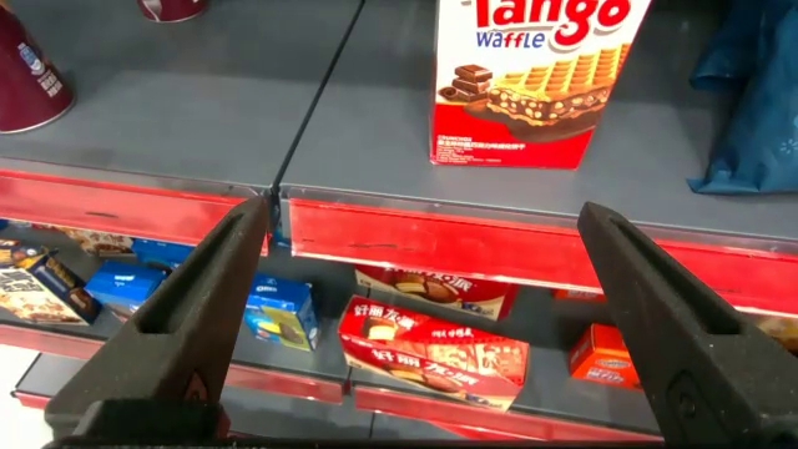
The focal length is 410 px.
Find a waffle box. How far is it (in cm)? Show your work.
Pixel: (530, 56)
Opposite edges: (435, 78), (612, 84)
Span in pixels = √((612 − 435)² + (84 − 78)²) = 177 px
Physical span ≈ 9.7 cm
Depth = focal length × physical span ÷ span in pixels = 410 × 9.7 ÷ 177 = 22.5 cm
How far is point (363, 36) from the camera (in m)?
0.389
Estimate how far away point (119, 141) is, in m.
0.307
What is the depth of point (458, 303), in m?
0.621
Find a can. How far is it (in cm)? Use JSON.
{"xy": [38, 97], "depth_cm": 31.0}
